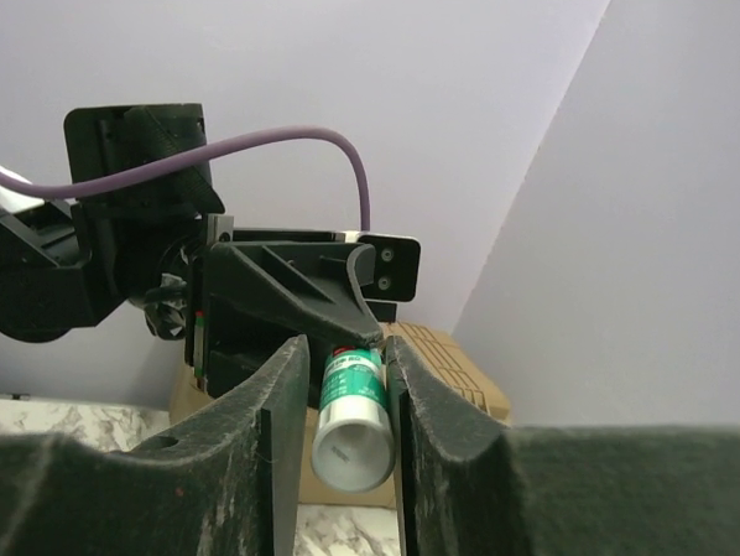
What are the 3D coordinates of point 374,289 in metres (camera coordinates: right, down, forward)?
(0.003, 0.007, 0.306)

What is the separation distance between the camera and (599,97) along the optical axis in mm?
758

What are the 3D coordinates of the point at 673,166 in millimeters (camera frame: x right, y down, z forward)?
(400, -146, 637)

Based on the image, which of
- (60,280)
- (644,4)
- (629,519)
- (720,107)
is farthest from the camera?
(644,4)

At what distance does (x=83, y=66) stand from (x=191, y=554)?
640 mm

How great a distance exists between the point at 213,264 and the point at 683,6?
0.78 meters

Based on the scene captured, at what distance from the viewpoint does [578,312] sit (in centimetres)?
71.6

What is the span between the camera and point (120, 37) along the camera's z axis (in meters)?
0.55

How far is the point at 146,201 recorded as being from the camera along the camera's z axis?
25.4 centimetres

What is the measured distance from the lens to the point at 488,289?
2.901 feet

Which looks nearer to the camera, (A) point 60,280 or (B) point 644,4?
(A) point 60,280

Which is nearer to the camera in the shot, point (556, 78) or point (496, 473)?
point (496, 473)

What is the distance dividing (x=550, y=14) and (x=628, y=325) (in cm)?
48.7

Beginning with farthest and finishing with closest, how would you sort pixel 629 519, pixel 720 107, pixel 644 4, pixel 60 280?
pixel 644 4
pixel 720 107
pixel 60 280
pixel 629 519

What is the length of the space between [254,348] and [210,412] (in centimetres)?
11.1

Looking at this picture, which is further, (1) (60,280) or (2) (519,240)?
(2) (519,240)

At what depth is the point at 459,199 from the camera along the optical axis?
82.3 cm

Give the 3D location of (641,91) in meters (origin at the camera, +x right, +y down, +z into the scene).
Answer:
(0.391, -0.269, 0.698)

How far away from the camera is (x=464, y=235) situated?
33.74 inches

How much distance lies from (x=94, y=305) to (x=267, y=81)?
17.86 inches

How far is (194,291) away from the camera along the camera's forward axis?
210 millimetres

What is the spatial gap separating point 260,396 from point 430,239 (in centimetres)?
74.9

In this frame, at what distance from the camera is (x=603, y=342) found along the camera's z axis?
2.213 ft
